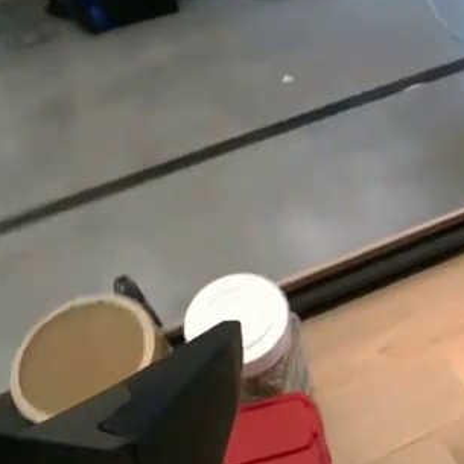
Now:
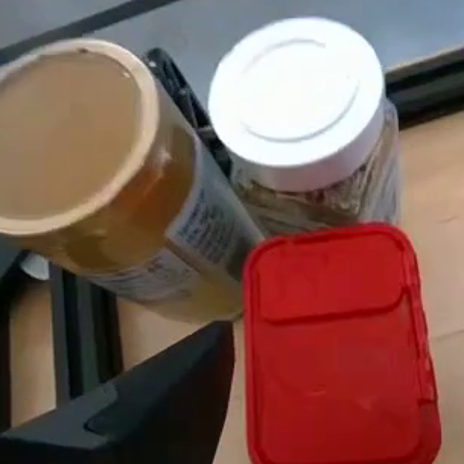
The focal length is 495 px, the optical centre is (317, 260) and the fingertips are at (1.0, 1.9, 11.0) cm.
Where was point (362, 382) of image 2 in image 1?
out of view
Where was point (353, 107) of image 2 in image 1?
[272, 326]
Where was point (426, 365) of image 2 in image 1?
out of view
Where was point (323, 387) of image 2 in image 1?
out of view
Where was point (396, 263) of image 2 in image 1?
[306, 417]
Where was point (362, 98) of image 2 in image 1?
[277, 320]
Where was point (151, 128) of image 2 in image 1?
[151, 346]
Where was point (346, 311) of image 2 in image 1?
[277, 452]
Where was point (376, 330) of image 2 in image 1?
[297, 463]
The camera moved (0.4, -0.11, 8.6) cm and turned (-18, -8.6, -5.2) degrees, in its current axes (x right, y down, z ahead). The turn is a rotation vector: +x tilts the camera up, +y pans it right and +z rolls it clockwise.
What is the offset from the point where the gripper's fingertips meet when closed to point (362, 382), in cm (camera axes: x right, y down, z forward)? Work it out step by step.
Same point in image 1: out of view, so can't triangulate
Estimated depth ≈ 12.1 cm
Right of the camera = (x - centre x) * depth / focal length = (362 - 317) * 12.1 / 495 = 1.1 cm
Down from the camera = (y - centre y) * depth / focal length = (382 - 260) * 12.1 / 495 = 3.0 cm
Offset = (right, down, depth) - fingertips = (1.1, 3.0, 12.1) - (1.0, 1.9, 11.0) = (0.1, 1.1, 1.1) cm
If I closed now, would that point be between the fingertips? maybe
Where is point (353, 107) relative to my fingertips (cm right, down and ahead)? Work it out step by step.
Same point in image 1: (272, 326)
Lens distortion: small
With the camera's turn undone = (272, 326) rotated by (18, 8.6, 5.2) degrees = (348, 168)
Shift in y = 168 - 107 = 61 px
Pixels from centre = 168 - 260 = -92 px
Depth = (focal length * move down - pixels from centre * move ahead) / shift = (495 * (-0.11) - (-92) * 8.6) / 61 = (-54.45 - (-791.2)) / 61 = 736.75 / 61 = 12.1 cm
Right of the camera = (x - centre x) * depth / focal length = (353 - 317) * 12.1 / 495 = 0.9 cm
Down from the camera = (y - centre y) * depth / focal length = (107 - 260) * 12.1 / 495 = -3.7 cm
Offset = (right, down, depth) - fingertips = (0.9, -3.7, 12.1) - (1.0, 1.9, 11.0) = (-0.1, -5.6, 1.1) cm
If I closed now, would that point be between the fingertips? no
